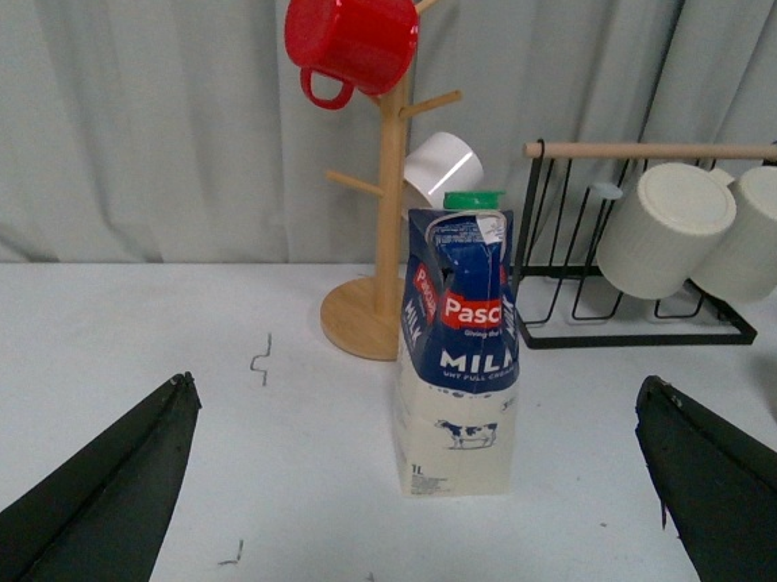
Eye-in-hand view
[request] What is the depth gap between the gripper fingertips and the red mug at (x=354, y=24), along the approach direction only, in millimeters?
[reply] 295
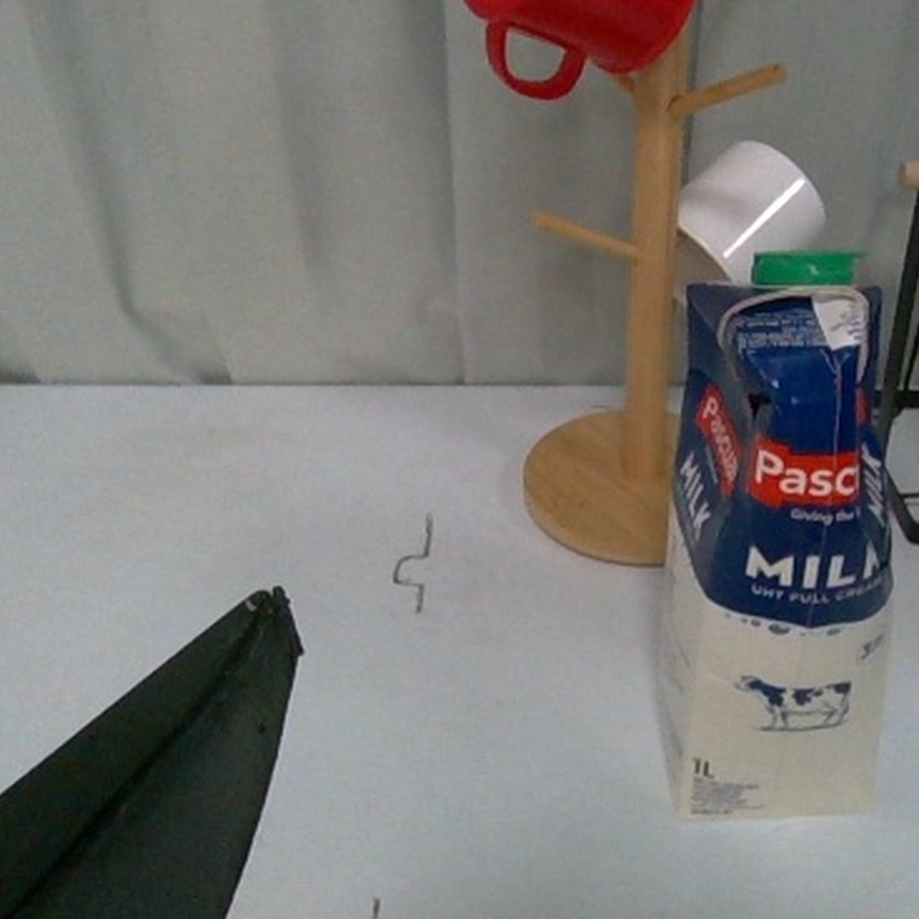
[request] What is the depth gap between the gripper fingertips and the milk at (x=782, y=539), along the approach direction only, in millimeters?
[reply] 143
